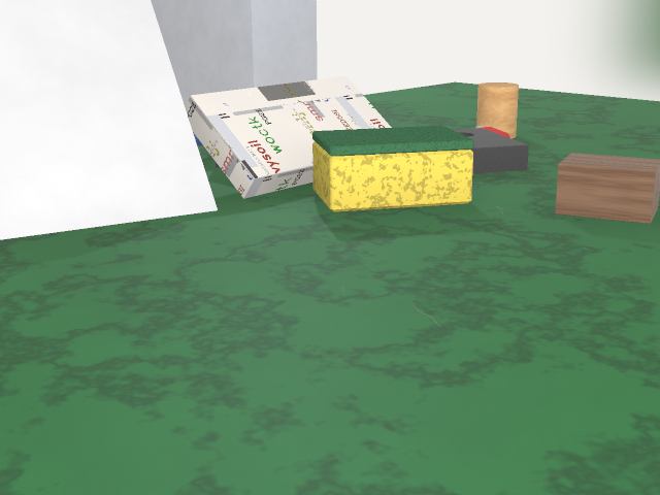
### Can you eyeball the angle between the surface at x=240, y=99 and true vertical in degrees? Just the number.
53

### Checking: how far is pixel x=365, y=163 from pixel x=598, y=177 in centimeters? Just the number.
13.7

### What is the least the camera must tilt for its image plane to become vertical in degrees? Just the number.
17

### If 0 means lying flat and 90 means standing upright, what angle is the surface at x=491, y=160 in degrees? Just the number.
90

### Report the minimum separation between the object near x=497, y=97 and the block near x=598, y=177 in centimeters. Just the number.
22.0

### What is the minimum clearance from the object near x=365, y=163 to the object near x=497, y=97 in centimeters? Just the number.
18.3

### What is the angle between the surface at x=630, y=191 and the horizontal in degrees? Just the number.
90

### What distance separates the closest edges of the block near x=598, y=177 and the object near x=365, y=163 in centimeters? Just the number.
5.4

